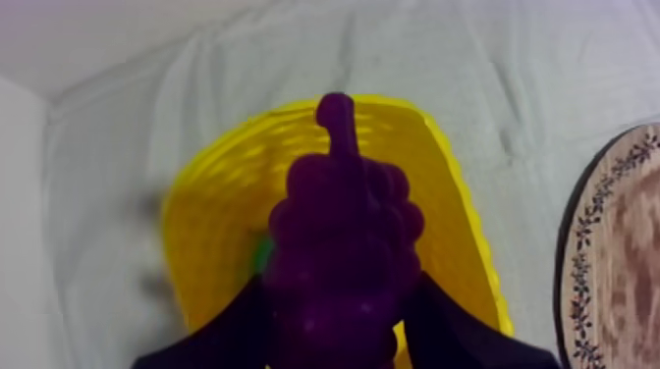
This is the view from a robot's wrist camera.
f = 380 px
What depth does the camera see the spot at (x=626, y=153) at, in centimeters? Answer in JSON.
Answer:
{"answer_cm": 30.2}
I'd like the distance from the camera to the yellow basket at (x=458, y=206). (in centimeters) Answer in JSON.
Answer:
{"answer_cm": 23.0}
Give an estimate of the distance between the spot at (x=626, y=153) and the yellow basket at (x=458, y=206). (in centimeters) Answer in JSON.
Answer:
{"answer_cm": 24.0}
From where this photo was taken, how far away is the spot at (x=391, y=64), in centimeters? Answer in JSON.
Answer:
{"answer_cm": 34.7}
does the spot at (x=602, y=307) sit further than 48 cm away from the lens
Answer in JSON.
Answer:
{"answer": false}
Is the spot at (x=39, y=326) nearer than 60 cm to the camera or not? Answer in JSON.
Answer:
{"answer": true}
